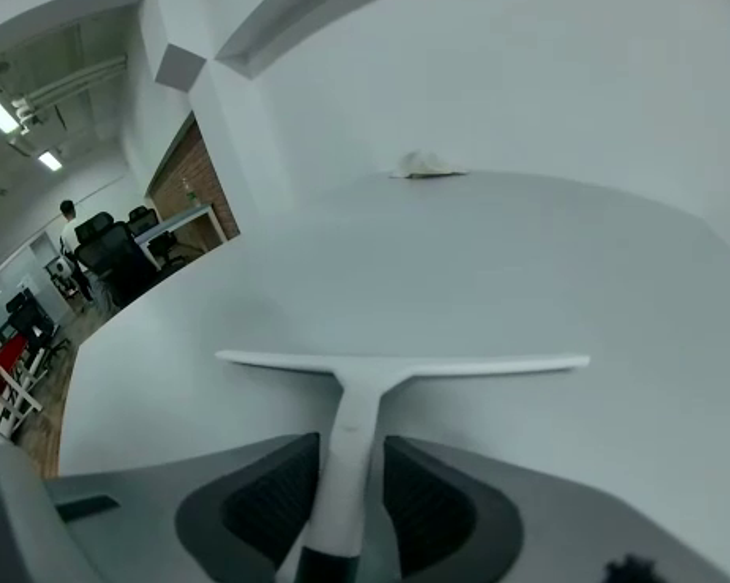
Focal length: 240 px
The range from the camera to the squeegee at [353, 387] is 4.7 inches.
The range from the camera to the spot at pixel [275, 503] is 2.3 inches.
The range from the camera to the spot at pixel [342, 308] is 8.4 inches.
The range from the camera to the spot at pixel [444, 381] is 5.3 inches.
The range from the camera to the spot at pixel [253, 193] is 45.3 inches.
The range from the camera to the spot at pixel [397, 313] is 7.7 inches.
